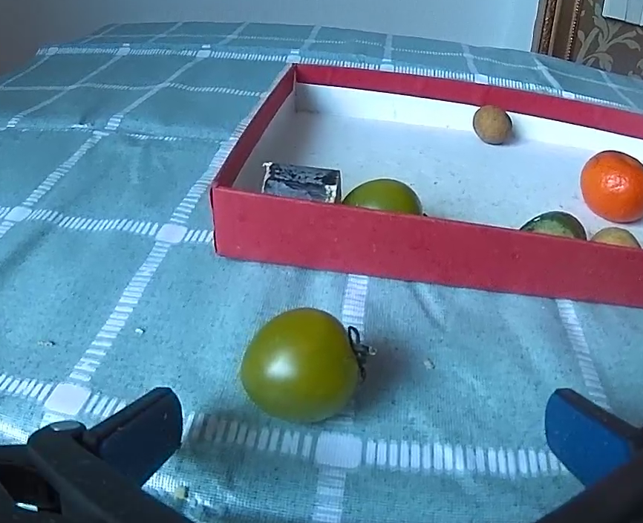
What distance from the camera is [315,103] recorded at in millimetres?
369

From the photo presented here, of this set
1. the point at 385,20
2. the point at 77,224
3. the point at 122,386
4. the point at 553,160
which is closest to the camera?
the point at 122,386

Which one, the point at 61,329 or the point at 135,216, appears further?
the point at 135,216

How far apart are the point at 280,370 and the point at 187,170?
18.2 cm

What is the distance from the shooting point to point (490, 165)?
12.62 inches

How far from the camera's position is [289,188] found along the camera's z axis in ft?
0.719

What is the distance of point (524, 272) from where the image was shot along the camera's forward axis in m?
0.214

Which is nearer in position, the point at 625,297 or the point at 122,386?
the point at 122,386

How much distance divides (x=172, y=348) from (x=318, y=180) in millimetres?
87

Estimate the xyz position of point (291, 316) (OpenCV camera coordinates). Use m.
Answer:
(-0.009, 0.016, 0.161)

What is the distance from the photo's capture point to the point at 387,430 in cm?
16.5

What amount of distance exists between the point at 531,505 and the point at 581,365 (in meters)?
0.068

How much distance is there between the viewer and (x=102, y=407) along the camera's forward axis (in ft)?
0.536

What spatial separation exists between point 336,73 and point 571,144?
0.173 m

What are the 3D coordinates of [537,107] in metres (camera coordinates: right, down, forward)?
(0.149, -0.108, 0.354)

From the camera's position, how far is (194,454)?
0.153m

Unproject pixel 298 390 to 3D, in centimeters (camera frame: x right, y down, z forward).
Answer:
(-0.7, 3.6, 15.2)

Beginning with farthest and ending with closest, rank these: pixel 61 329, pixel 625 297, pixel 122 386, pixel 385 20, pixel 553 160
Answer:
1. pixel 385 20
2. pixel 553 160
3. pixel 625 297
4. pixel 61 329
5. pixel 122 386

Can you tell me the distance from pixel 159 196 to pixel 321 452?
17.0 centimetres

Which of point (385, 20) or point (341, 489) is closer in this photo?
point (341, 489)

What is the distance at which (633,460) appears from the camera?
0.254 feet

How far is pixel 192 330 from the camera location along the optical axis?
7.84 inches

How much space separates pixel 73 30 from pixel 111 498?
0.891m
